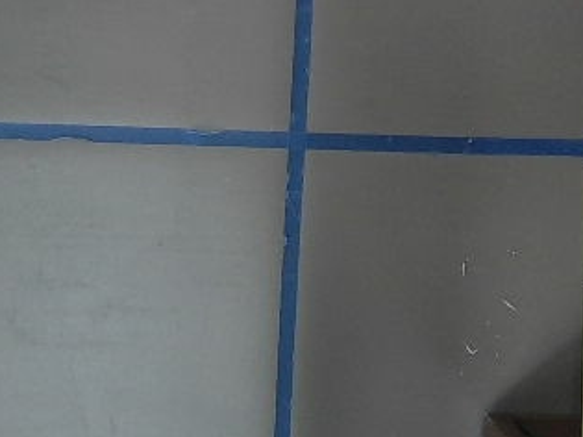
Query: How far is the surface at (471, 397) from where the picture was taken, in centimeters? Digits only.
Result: 52.4
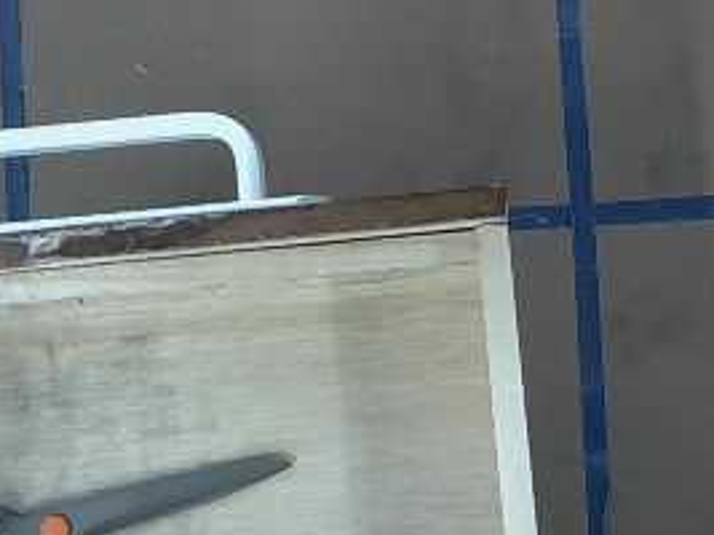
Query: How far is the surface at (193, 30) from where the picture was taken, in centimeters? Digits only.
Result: 53.2
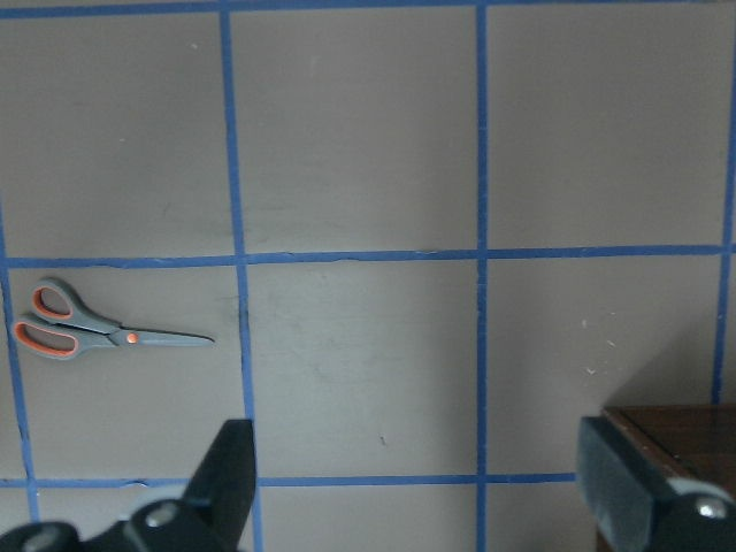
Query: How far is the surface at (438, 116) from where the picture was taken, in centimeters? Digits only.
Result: 51.5
